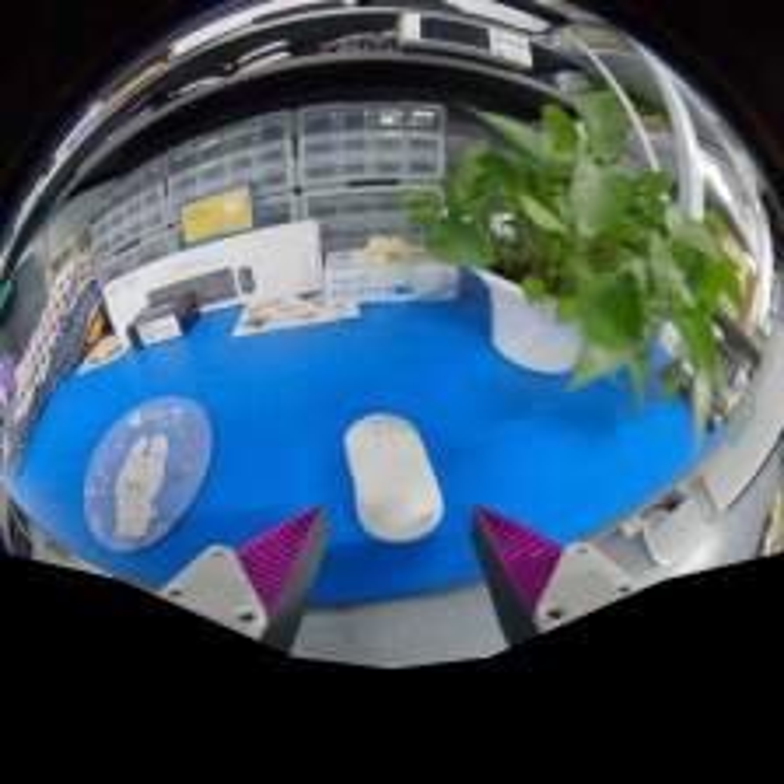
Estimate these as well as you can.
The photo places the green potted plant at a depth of 159 mm.
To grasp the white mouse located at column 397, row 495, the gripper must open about 55 mm.
